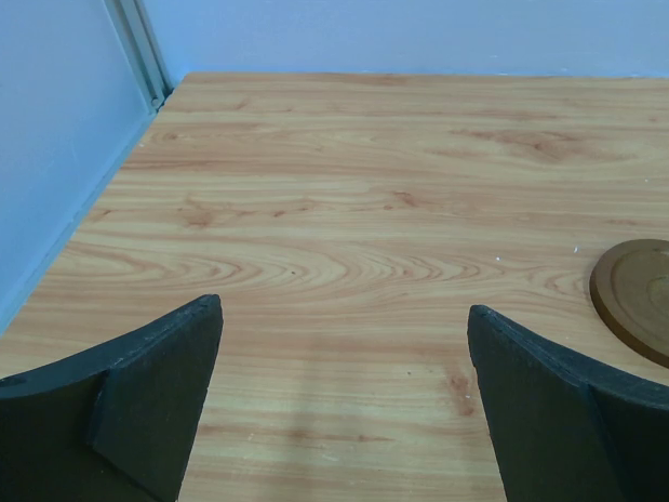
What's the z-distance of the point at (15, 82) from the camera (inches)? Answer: 15 inches
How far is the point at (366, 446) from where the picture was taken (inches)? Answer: 9 inches
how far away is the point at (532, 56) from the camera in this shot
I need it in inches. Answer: 20 inches
